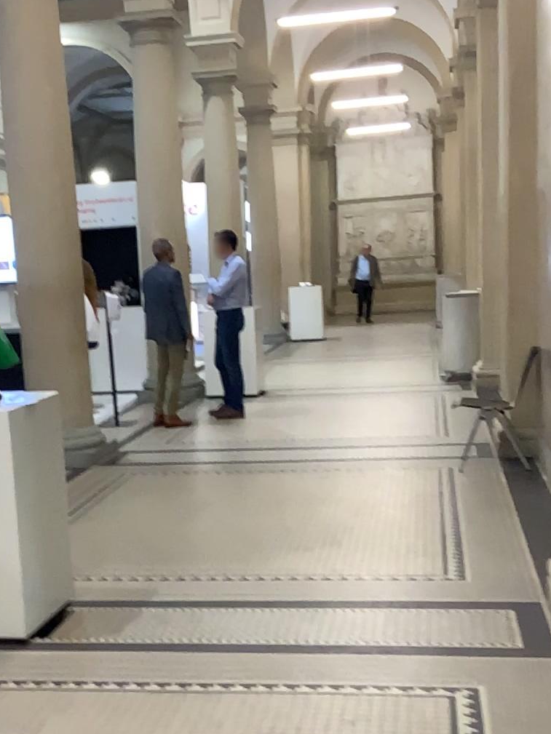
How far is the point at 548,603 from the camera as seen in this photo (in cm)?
480

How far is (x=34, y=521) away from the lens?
4896mm

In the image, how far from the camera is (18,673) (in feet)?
14.4

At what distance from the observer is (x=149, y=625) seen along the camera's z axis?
4.86m
